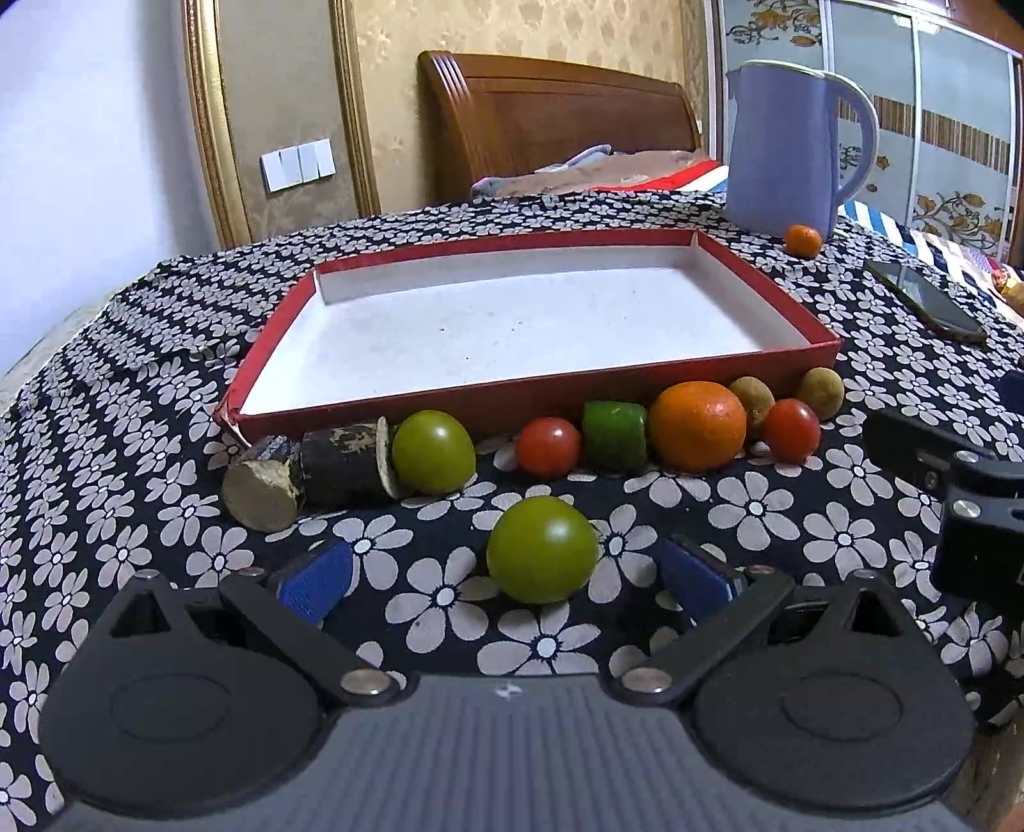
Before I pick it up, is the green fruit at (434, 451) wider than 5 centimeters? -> no
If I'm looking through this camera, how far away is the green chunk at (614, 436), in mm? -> The green chunk at (614, 436) sits about 191 millimeters away.
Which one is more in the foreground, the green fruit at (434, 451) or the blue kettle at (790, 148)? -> The green fruit is nearer the lens.
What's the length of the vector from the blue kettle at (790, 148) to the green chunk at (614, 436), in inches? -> Roughly 20.2 inches in a straight line.
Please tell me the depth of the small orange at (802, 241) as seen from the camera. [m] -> About 0.422 meters.
